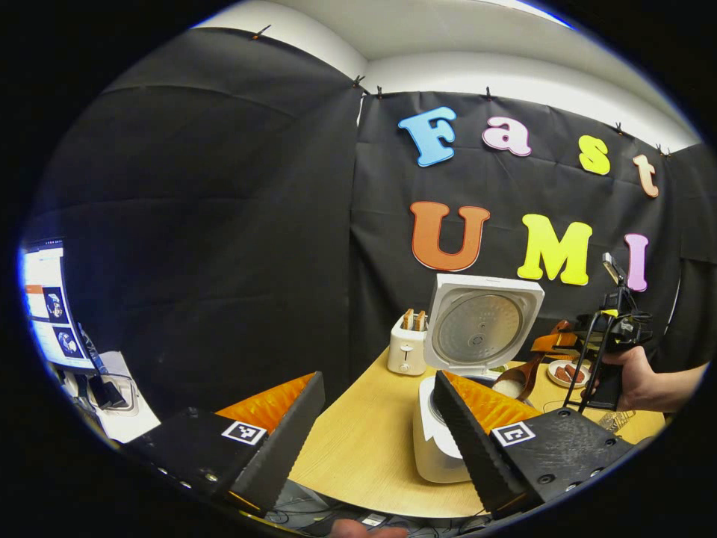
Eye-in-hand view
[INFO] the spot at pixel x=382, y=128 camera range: 89.4 cm
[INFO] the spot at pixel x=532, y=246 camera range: 72.6 cm
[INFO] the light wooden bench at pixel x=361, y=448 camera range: 35.7 cm
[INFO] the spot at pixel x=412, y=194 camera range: 89.1 cm
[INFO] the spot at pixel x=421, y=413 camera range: 33.0 cm
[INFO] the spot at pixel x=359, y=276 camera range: 99.4 cm
